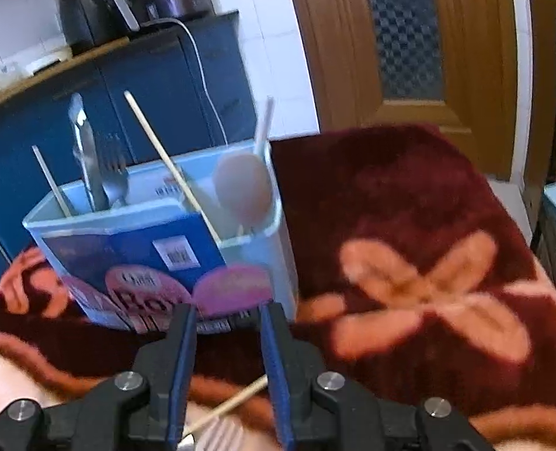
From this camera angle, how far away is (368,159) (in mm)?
417

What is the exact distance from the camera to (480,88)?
45.24 inches

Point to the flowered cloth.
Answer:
(400,227)

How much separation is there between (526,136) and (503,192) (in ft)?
0.84

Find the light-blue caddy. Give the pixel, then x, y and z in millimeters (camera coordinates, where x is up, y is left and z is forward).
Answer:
(266, 250), at (-15, 7, 218)

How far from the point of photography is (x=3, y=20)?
0.85 m

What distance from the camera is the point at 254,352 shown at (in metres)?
0.23

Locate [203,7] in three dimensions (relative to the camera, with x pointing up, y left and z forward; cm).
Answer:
(88.3, 27.2, 123.4)

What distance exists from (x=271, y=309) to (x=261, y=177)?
7.1cm

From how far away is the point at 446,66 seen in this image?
1.16 m

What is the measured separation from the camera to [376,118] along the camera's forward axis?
1398 mm

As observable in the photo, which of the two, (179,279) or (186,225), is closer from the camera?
(186,225)

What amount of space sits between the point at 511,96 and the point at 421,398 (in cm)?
137.5

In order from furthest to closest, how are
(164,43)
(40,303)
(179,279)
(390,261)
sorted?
(164,43)
(40,303)
(390,261)
(179,279)

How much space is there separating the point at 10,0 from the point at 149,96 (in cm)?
74.1

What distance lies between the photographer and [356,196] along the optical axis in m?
0.36

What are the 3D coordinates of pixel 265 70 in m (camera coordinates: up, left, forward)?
(0.678, 0.040, 1.467)

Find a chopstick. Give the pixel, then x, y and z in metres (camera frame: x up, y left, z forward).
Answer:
(231,405), at (-0.109, 0.025, 0.196)

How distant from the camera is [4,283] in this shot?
34.9cm

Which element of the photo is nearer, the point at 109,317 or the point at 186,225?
the point at 186,225
